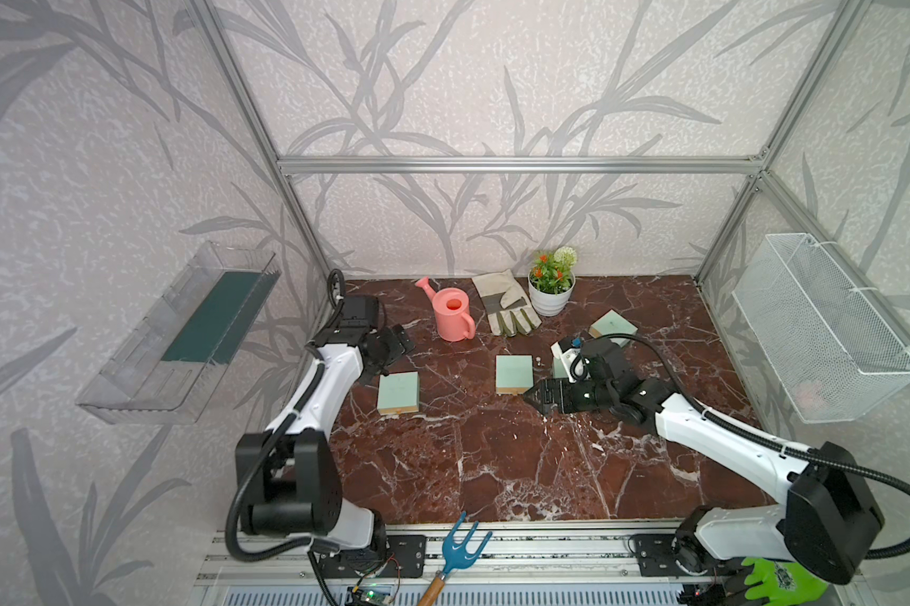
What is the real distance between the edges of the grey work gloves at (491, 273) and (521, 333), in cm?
23.9
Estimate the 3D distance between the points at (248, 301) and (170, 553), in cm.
45.9
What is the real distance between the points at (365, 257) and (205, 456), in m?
0.660
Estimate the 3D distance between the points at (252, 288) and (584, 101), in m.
0.786
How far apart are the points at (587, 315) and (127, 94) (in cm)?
105.0
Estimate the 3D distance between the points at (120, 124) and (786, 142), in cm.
128.1
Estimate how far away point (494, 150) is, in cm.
95.7
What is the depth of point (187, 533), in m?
0.716
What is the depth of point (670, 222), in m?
1.127
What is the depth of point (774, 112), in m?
0.886
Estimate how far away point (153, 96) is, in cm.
64.4
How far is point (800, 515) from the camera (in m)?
0.420
